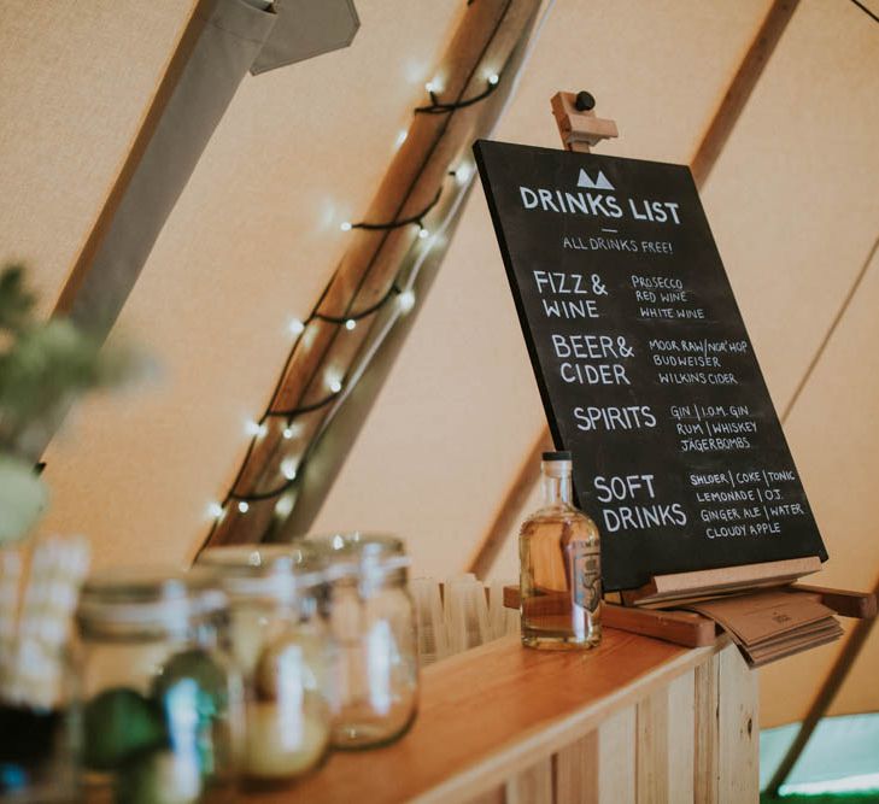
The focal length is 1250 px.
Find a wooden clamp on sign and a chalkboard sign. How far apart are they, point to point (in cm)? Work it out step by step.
Wooden clamp on sign: at (580, 121), depth ≈ 158.4 cm
Chalkboard sign: at (644, 362), depth ≈ 150.1 cm
Difference across the image ≈ 31.5 cm
Depth difference = 158.4 − 150.1 = 8.3 cm
Straight-line distance = √(difference across the image² + depth difference²) = √(31.5² + 8.3²) = 32.6 cm
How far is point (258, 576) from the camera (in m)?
0.98
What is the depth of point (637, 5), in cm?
214.2
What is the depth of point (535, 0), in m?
1.98
